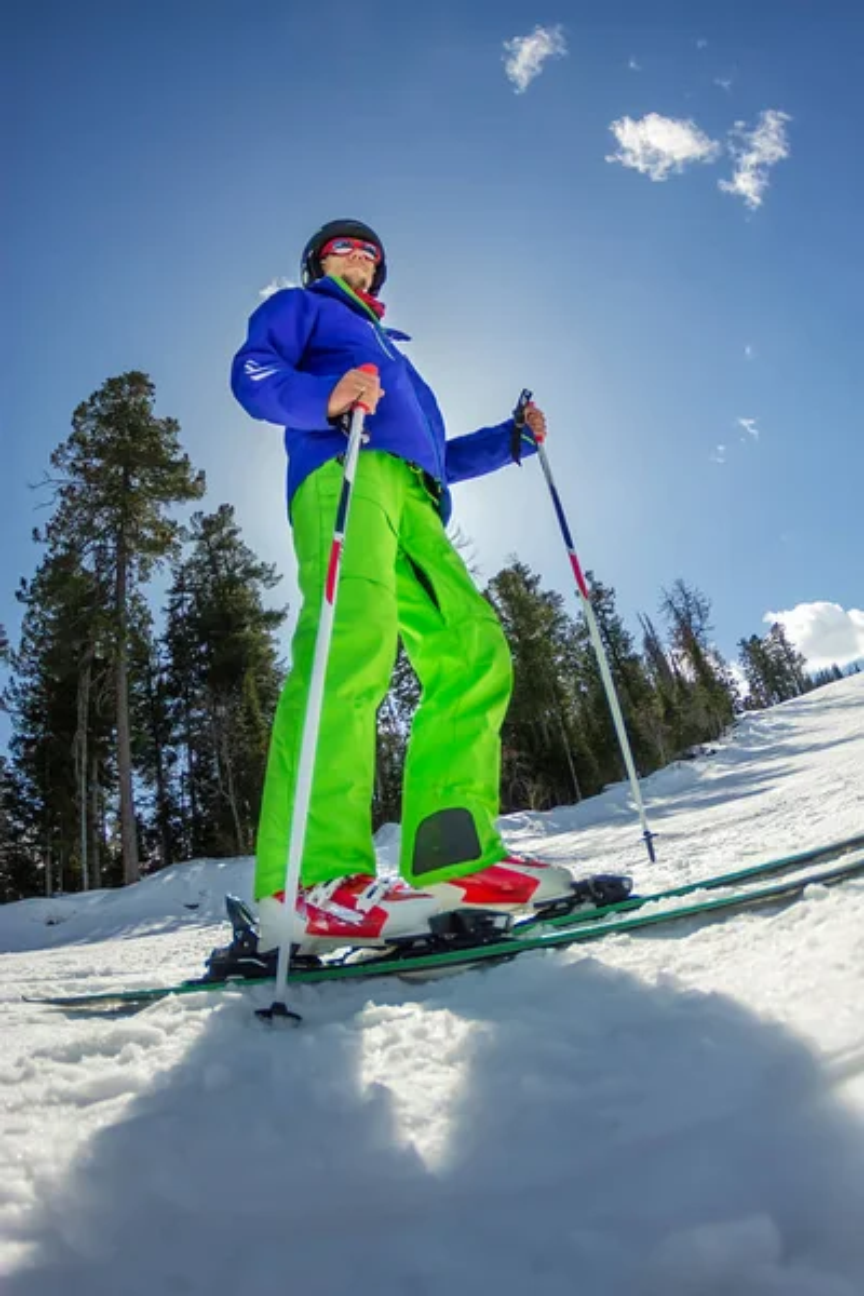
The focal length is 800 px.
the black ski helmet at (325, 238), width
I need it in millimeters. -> 231 millimeters.
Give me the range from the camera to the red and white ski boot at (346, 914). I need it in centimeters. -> 145 centimeters.
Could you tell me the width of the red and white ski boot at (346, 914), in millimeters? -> 123 millimeters.
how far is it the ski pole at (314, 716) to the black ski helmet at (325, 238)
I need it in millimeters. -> 1498 millimeters.
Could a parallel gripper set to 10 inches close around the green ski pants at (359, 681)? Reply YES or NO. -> NO.
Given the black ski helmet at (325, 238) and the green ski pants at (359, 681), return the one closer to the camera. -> The green ski pants.
